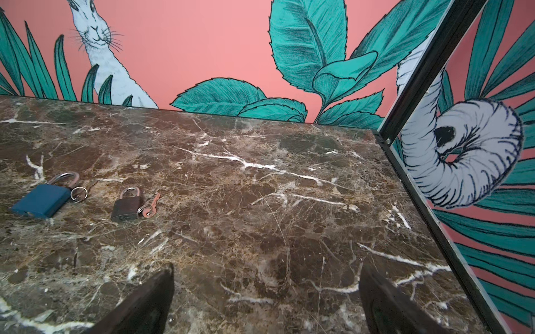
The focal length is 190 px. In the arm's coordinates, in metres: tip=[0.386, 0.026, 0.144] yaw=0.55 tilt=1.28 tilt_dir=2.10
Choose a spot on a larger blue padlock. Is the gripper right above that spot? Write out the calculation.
Larger blue padlock: at (47, 193)
Going straight down, the gripper lands at: (253, 331)
Error right in the picture: about -0.283 m
Error up in the picture: about 0.137 m
Picture right, in the arm's axes = (cos(yaw), sin(yaw)) = (cos(0.55), sin(0.55)) = (0.853, 0.523)
Picture up, in the arm's axes = (-sin(yaw), cos(yaw)) = (-0.523, 0.853)
Move = error right * picture right + error up * picture up = -0.283 * (0.853, 0.523) + 0.137 * (-0.523, 0.853) = (-0.313, -0.031) m
Goal = tip + move = (0.386, 0.026) + (-0.313, -0.031) = (0.073, -0.005) m
Distance to move = sqrt((-0.313)^2 + (-0.031)^2) = 0.315 m
Lined up (within 0.02 m)? 0.315 >= 0.02, so no
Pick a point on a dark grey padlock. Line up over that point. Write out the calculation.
Dark grey padlock: at (125, 212)
Going straight down, the gripper lands at: (253, 331)
Error right in the picture: about -0.170 m
Error up in the picture: about 0.113 m
Picture right, in the arm's axes = (cos(yaw), sin(yaw)) = (cos(0.55), sin(0.55)) = (0.853, 0.523)
Picture up, in the arm's axes = (-sin(yaw), cos(yaw)) = (-0.523, 0.853)
Move = error right * picture right + error up * picture up = -0.170 * (0.853, 0.523) + 0.113 * (-0.523, 0.853) = (-0.204, 0.007) m
Goal = tip + move = (0.386, 0.026) + (-0.204, 0.007) = (0.182, 0.033) m
Distance to move = sqrt((-0.204)^2 + 0.007^2) = 0.204 m
Lined up before moving (within 0.02 m)? 0.204 >= 0.02, so no
